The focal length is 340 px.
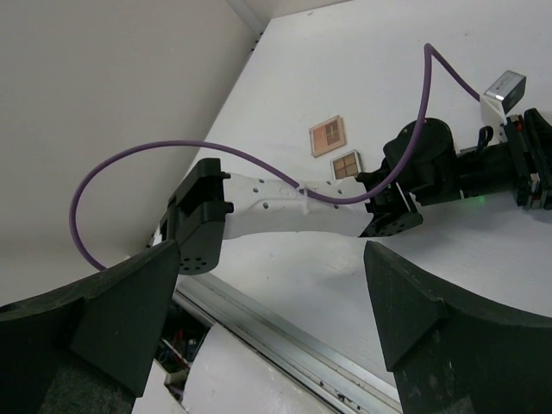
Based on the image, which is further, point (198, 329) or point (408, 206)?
point (198, 329)

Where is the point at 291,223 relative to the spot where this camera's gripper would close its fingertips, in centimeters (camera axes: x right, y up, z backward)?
(1.5, -0.2, -22.8)

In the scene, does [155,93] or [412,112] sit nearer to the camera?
[412,112]

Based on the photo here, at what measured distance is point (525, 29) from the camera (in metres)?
0.496

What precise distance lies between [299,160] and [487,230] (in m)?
0.351

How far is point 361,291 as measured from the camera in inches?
19.08

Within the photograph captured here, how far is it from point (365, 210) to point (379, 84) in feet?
1.094

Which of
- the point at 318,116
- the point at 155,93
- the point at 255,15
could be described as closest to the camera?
the point at 318,116

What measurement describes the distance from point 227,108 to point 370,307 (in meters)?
0.652

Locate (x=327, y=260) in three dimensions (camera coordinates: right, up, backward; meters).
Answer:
(0.069, -0.088, -0.538)

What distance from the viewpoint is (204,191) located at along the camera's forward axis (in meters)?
0.382

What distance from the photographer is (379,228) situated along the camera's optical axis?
1.370 feet

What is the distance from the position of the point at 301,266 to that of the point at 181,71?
2.072 ft

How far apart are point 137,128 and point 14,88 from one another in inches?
9.74

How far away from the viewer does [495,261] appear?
15.83 inches

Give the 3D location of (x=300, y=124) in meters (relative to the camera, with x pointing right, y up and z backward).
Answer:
(0.035, 0.166, -0.704)

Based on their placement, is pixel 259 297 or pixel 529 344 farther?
pixel 259 297

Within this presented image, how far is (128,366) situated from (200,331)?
1.848 feet

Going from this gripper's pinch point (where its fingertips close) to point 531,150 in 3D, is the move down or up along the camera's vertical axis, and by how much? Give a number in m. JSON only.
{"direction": "up", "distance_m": 0.076}

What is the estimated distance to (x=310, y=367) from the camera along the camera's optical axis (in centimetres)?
48.6

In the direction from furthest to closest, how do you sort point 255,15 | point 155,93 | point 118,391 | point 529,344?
point 255,15
point 155,93
point 118,391
point 529,344

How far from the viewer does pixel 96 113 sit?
76.7cm

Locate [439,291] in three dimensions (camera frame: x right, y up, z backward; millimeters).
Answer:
(41, -23, -88)

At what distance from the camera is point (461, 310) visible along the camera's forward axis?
0.073 metres

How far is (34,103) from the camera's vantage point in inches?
26.88

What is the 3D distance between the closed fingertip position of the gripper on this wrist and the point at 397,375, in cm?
6.9

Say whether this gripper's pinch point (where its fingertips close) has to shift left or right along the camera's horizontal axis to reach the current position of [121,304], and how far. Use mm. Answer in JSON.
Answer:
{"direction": "left", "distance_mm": 41}
